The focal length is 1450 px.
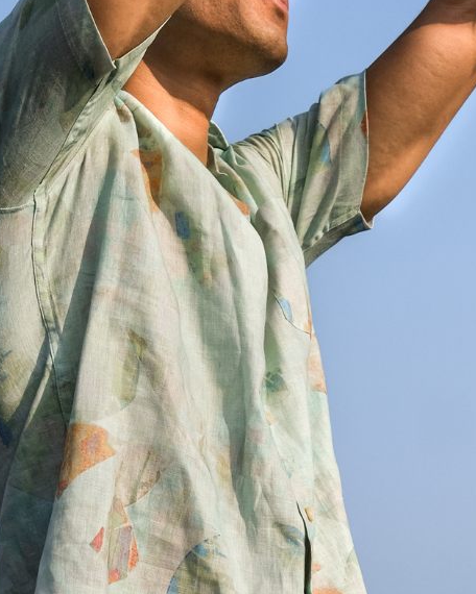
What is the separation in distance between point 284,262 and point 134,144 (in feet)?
0.72

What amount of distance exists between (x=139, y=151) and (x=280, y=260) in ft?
0.66

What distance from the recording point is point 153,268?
1419 mm

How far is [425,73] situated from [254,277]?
0.53 m

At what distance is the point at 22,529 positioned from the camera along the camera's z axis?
138 cm

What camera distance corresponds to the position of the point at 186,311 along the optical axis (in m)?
1.46

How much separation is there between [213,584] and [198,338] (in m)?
0.26

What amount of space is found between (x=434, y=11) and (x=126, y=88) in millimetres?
502

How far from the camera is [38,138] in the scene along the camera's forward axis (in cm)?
138

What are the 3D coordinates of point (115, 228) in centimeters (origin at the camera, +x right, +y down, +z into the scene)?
(-12, -7, 143)

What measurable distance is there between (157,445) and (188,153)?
36 cm

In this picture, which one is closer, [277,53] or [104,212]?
[104,212]

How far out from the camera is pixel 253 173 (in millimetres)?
1752

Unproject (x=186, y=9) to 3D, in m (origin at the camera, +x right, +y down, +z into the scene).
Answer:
(-0.06, -0.34, 1.72)

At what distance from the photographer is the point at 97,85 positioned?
1.37 meters

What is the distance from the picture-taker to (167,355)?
1381 millimetres

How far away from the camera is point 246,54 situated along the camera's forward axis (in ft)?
5.76

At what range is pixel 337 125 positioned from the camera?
1.89 m

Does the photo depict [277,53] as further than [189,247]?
Yes

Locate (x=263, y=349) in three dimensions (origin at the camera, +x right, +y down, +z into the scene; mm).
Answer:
(27, 55, 1506)

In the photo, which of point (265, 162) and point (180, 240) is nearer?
point (180, 240)
